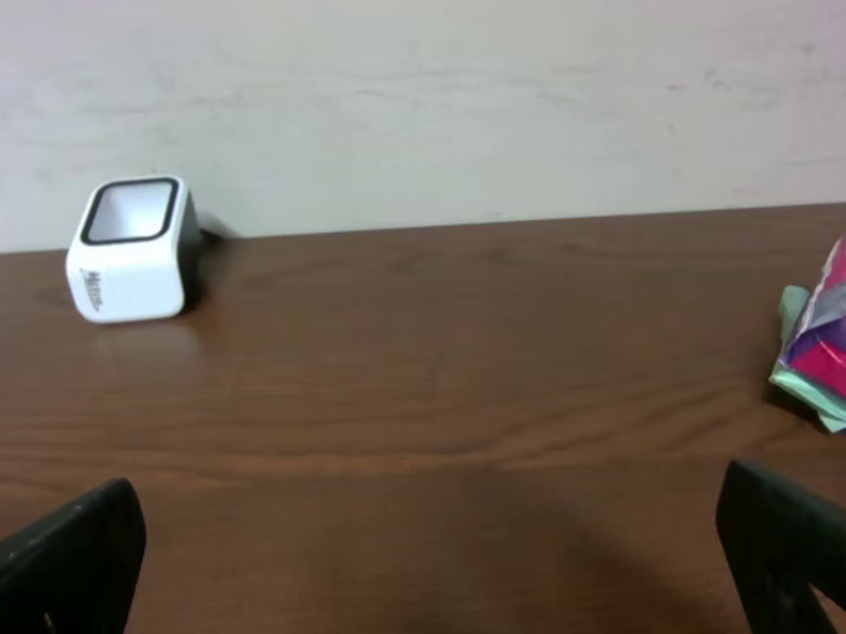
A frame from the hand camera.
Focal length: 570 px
### distance left right from fingers to the green packet? Report lengths in centimeters.
23.4 to the right

### So how far away from us is the green packet in this picture? Report lengths in centimeters. Number only.
31.5

